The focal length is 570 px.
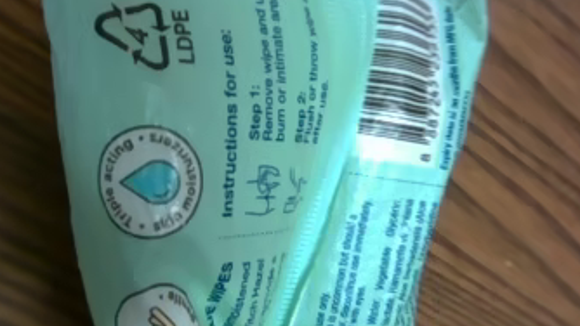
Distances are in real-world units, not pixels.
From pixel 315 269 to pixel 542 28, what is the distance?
83mm

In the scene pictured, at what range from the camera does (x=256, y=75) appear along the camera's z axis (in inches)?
3.08

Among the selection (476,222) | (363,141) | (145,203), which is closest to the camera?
(145,203)

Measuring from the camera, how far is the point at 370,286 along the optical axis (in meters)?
0.097

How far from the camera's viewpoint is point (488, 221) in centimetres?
13.7

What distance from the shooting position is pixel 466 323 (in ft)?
0.449

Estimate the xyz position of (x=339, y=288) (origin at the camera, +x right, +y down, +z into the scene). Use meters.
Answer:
(0.008, 0.021, 0.094)

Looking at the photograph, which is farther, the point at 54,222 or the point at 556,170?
the point at 556,170

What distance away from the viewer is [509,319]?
14.2 cm

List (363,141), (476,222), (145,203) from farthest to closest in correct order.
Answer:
(476,222) → (363,141) → (145,203)

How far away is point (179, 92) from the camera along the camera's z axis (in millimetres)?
73

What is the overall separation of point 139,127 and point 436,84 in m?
0.052

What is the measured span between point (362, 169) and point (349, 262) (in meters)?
0.016

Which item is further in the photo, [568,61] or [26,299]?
[568,61]

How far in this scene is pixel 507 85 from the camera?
5.31 inches

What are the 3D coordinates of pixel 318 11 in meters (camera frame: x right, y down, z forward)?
(0.004, -0.022, 0.086)

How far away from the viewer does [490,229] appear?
13.7cm

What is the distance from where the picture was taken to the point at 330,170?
0.296 ft

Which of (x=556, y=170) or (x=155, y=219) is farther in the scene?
(x=556, y=170)

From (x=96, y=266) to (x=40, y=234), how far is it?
0.100 ft

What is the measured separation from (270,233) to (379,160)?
0.024 m

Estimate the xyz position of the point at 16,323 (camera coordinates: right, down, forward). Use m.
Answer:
(-0.050, 0.029, 0.095)
